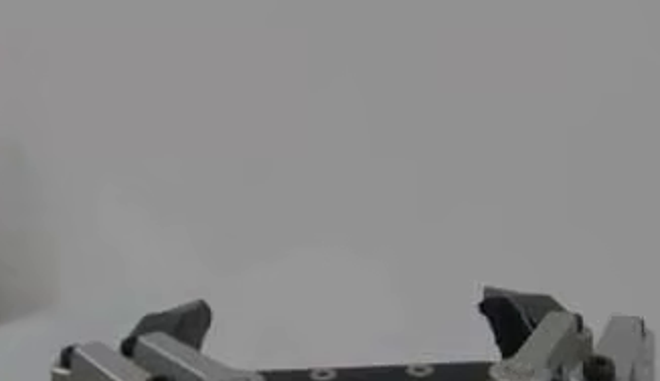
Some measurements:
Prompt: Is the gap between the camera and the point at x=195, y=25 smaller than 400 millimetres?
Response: Nope

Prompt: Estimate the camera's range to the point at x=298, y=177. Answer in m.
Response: 0.564 metres, roughly.

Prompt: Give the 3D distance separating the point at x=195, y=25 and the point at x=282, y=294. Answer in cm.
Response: Roughly 26.6 centimetres in a straight line.

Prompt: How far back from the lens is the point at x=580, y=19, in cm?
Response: It's roughly 40.2 centimetres from the lens.

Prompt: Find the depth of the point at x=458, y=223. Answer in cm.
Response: Maybe 47.2 centimetres.

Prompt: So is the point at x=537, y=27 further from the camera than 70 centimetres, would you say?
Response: Nope

